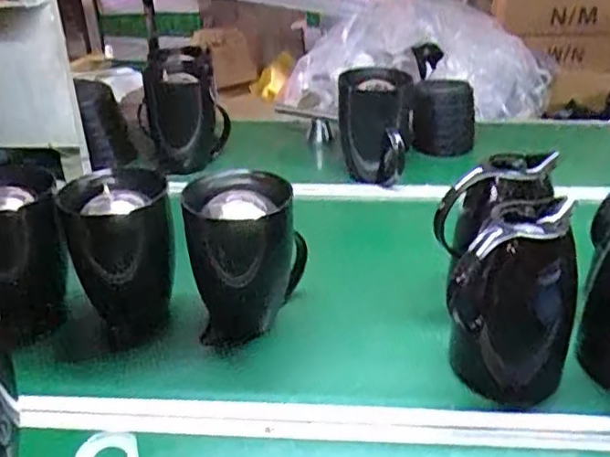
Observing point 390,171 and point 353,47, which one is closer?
point 390,171

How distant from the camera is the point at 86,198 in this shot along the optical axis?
2.655 ft

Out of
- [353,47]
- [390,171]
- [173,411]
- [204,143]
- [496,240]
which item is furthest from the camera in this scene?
[353,47]

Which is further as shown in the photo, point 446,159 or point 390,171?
point 446,159

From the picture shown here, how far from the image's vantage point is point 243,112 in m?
1.901

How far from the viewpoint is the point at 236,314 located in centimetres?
81.0

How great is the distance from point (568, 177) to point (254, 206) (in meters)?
0.831

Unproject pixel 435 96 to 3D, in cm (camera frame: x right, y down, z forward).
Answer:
(25.1, -25.5, 125.2)

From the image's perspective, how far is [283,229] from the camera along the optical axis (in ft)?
2.481

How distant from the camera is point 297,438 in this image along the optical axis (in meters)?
0.680

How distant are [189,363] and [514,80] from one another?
4.251ft

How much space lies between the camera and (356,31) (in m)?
2.021

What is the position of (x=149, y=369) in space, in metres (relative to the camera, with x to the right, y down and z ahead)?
(-0.199, 0.180, 0.828)

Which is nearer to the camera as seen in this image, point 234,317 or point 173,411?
point 173,411

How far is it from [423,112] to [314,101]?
80.1cm

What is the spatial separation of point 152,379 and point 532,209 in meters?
0.505

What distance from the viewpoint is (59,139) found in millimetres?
1116

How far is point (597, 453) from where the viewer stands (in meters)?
0.656

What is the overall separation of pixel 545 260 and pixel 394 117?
489 millimetres

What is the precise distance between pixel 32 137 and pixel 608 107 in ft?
5.582

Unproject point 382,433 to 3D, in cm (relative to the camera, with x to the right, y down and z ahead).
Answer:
(8.1, 21.6, 68.5)

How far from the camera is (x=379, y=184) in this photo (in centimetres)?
115.1

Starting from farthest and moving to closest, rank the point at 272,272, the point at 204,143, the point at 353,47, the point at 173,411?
1. the point at 353,47
2. the point at 204,143
3. the point at 272,272
4. the point at 173,411
